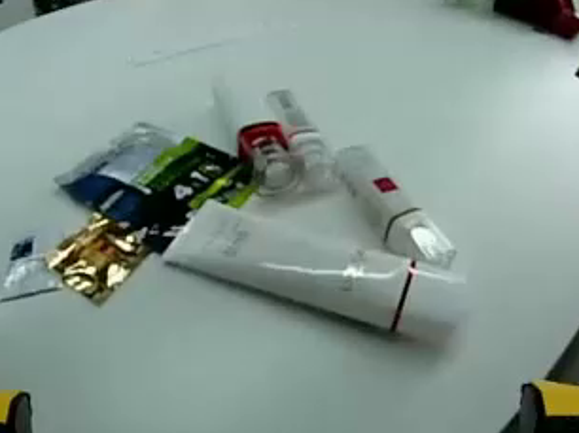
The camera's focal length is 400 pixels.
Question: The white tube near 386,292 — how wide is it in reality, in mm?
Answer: approximately 41 mm

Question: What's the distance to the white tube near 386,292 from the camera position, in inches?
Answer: approximately 8.4 in

